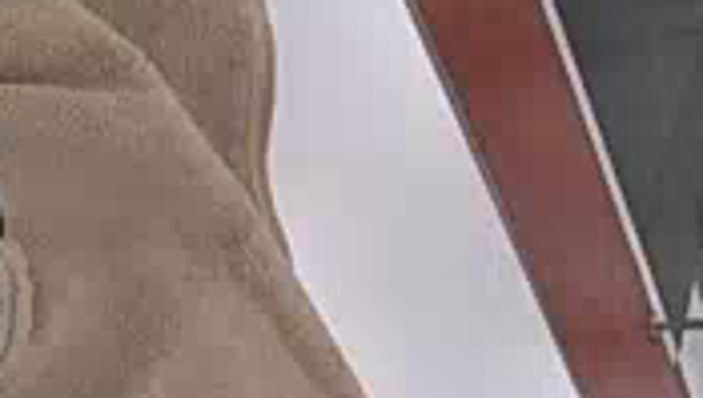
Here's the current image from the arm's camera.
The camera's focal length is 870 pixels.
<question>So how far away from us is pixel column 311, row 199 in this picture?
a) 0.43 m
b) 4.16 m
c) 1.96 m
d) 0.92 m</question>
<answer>a)</answer>
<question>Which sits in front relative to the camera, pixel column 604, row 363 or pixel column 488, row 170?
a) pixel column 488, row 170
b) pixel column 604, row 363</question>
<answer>a)</answer>
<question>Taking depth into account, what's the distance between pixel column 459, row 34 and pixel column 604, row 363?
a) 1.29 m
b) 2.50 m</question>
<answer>a)</answer>
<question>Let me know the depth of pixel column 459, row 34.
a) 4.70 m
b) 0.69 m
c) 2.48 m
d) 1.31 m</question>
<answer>c)</answer>
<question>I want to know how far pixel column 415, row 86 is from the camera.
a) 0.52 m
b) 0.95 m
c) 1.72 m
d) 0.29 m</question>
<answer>a)</answer>
